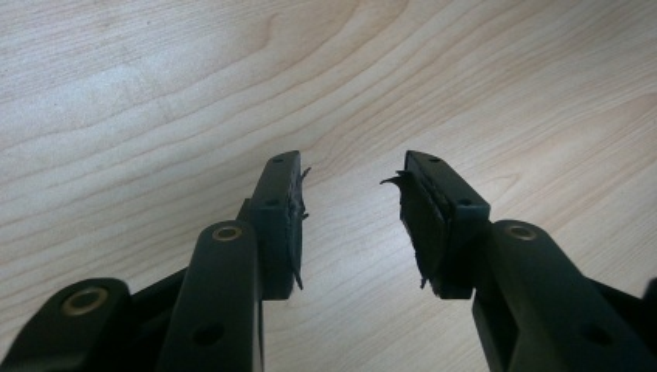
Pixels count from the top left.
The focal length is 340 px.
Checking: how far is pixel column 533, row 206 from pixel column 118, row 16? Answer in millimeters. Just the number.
240
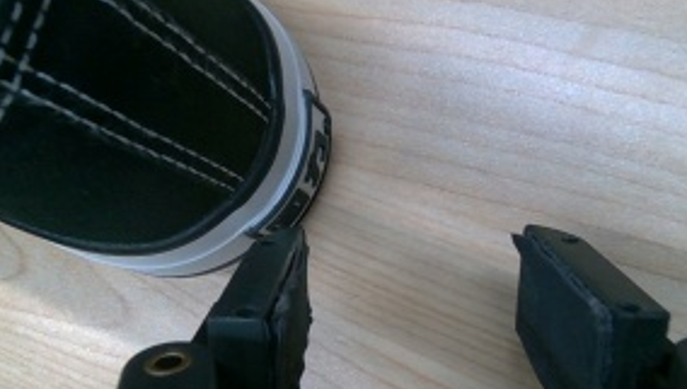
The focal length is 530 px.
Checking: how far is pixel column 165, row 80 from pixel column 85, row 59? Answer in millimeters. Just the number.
12
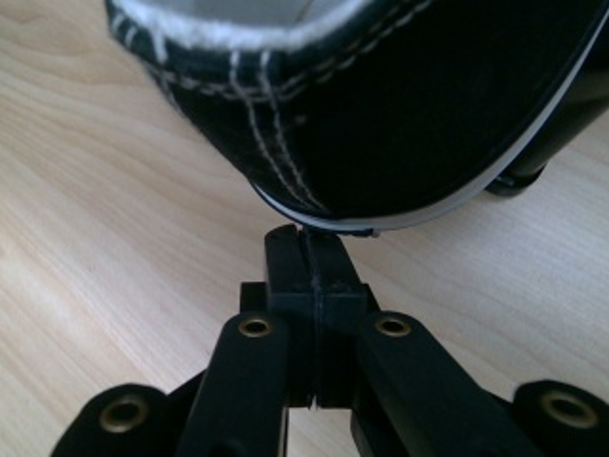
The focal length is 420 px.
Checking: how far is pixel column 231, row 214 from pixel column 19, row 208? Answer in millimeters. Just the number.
131
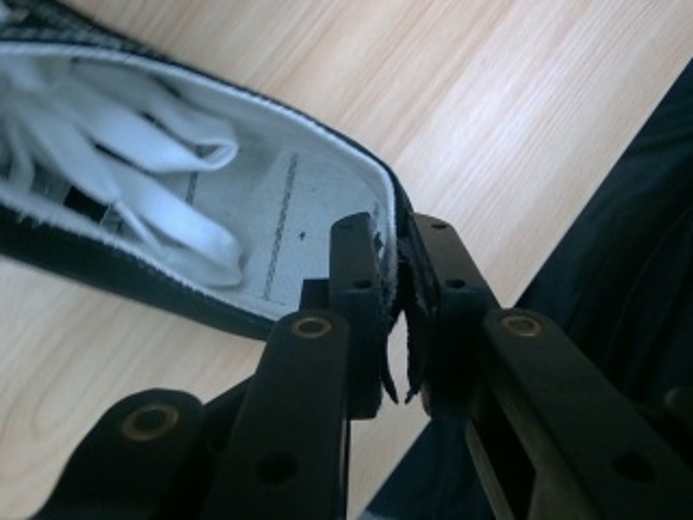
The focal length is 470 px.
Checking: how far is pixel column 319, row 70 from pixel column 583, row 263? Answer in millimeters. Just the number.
194
